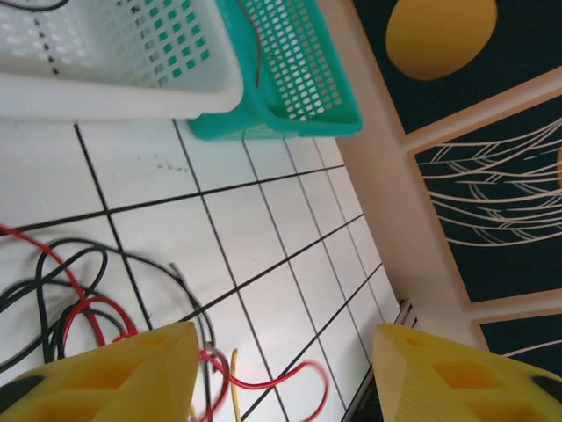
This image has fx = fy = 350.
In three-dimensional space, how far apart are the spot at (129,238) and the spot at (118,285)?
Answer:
1.5in
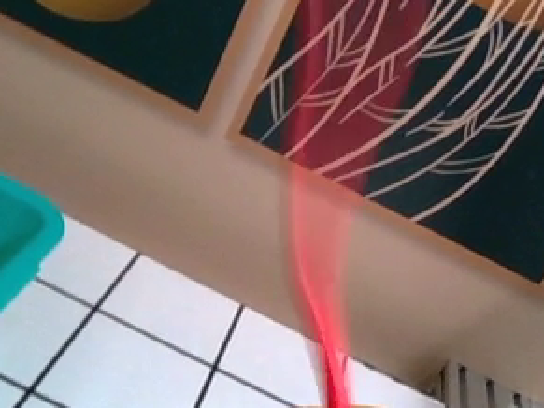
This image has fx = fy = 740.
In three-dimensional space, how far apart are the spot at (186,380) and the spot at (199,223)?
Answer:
8.0in
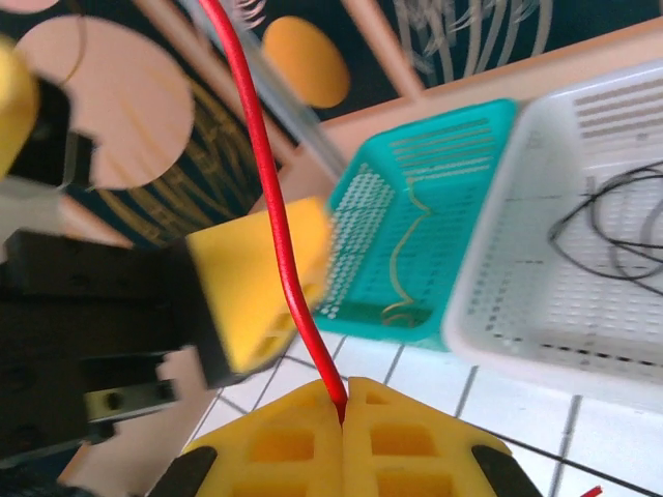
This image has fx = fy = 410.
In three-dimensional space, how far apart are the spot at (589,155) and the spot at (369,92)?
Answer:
14.7in
